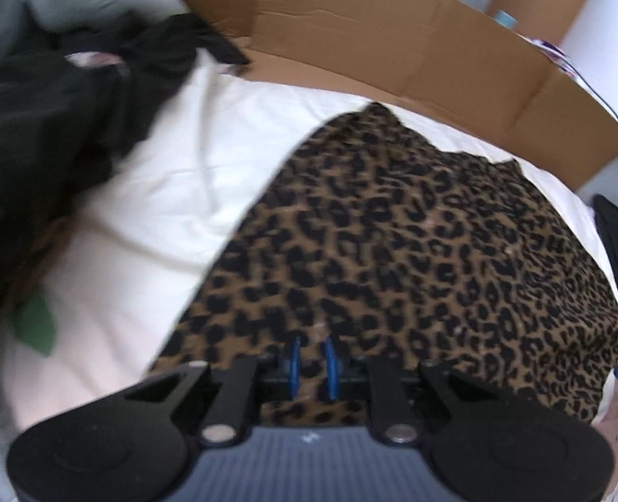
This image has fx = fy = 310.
Q1. Say which is nearer to the lens: the flattened cardboard box at (397, 48) or the point at (391, 264).
A1. point at (391, 264)

Q2. Can you tell if the leopard-print garment at (418, 241) is more than 56 centimeters away from the camera?
A2. No.

Q3. Now find how far the leopard-print garment at (418, 241) is from the white sheet at (154, 191). Answer in centimetres. Leave out the unit.
A3. 24.1

Q4. Camera-to-white sheet at (154, 191) range? Answer in centimetres. Leave out the unit.
A4. 24.7

Q5. Need depth of the point at (384, 186) from the camera. Answer in centimetres. Leave out the unit.
A5. 28.6

